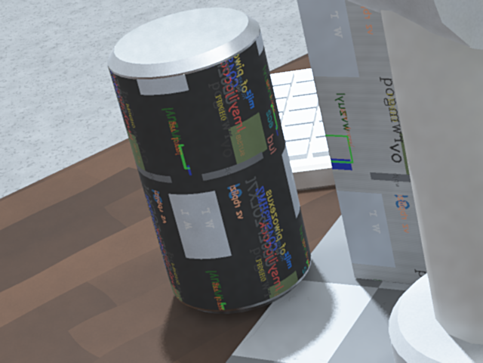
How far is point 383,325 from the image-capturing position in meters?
0.53

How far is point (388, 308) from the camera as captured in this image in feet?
1.76

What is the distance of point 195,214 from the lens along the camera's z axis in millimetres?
532

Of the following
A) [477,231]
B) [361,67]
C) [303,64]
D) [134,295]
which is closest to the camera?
[477,231]

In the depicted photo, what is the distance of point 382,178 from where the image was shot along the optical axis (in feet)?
1.73

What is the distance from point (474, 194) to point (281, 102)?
0.31m

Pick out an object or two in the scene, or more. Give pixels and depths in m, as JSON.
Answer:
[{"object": "can", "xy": [212, 158], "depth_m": 0.519}]

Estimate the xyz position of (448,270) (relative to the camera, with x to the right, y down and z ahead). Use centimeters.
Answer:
(7.1, 3.1, 43.4)

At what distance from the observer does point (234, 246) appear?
1.767ft

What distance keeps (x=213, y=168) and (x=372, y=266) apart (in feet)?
0.29

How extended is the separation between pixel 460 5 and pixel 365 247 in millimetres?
202

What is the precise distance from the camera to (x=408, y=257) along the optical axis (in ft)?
1.77

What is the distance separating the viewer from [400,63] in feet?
1.33

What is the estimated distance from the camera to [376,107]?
0.51m

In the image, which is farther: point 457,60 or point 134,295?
point 134,295

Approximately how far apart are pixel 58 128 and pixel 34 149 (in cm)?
10.9

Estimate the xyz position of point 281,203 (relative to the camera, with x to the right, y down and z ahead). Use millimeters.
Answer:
(17, 9, 544)

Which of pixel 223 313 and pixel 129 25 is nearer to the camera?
pixel 223 313
